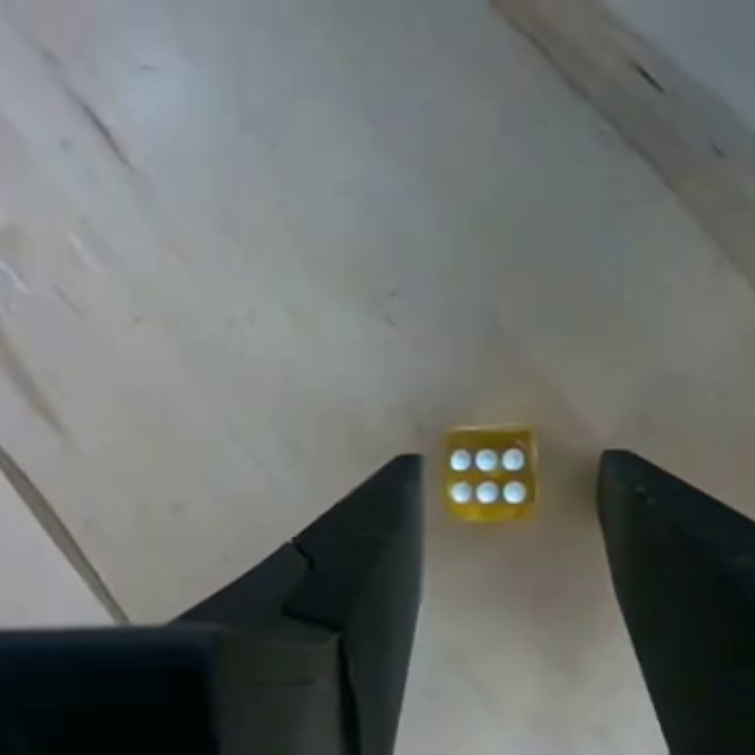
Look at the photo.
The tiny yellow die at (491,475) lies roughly 0.8 centimetres from the fingertips.
